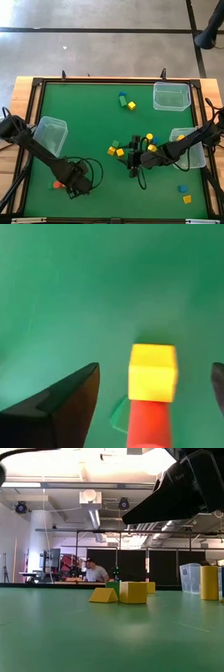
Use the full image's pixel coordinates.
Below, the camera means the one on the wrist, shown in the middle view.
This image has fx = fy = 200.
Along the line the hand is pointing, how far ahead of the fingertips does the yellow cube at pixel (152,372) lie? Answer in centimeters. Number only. 1.2
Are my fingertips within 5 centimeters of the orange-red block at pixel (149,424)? Yes
